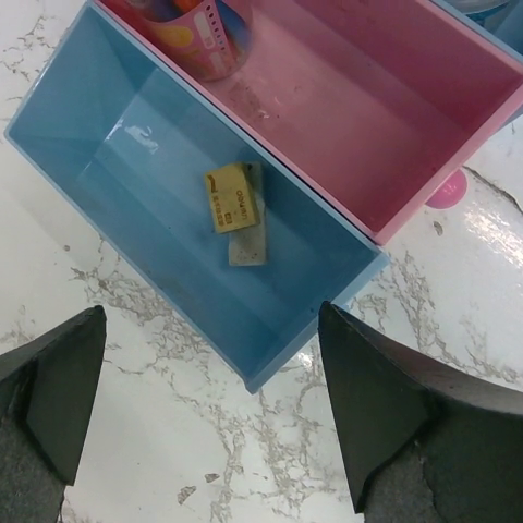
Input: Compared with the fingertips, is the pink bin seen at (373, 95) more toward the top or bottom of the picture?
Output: The pink bin seen at (373, 95) is nearer the top of the picture than the fingertips.
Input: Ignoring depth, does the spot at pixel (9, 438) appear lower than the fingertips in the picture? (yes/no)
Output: Yes.
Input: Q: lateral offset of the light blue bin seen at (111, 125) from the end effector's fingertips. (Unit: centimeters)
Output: Looks like 6.1 cm to the left.
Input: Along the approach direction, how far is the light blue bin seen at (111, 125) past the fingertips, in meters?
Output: About 0.149 m, forward only.
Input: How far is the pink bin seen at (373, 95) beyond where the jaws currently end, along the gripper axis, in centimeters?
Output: 12.3 cm along the approach axis.
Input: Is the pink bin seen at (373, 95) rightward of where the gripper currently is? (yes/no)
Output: yes
